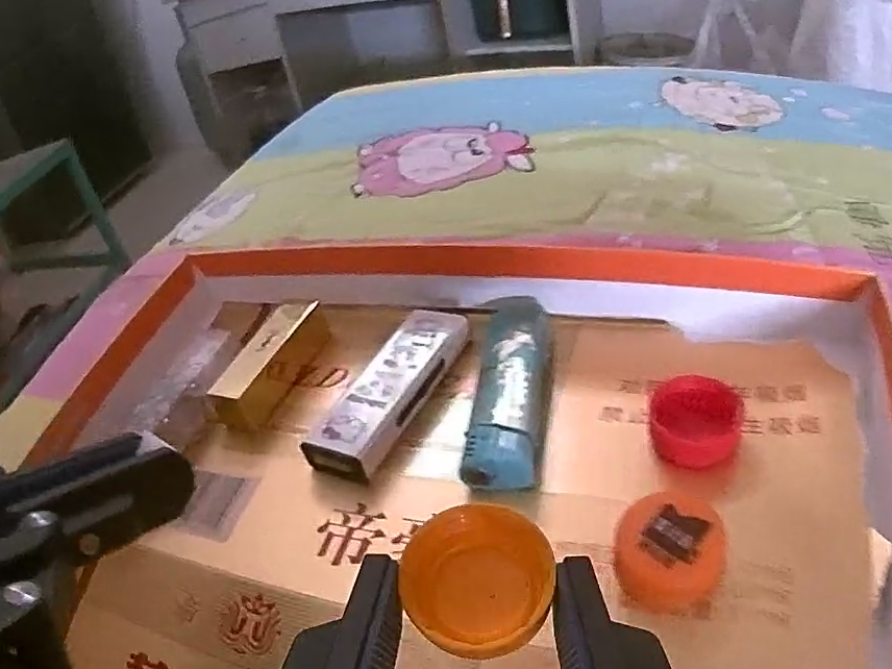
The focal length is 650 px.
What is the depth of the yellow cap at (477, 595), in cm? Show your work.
Actual size ≈ 3.1 cm
Edges: (477, 503), (477, 660)
Size in pixels = 660 - 503 = 157 px
Depth = focal length * actual size / size in pixels = 650 * 3.1 / 157 = 12.8 cm
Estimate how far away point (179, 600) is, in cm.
18.6
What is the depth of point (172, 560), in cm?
19.7
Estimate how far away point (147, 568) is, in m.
0.20
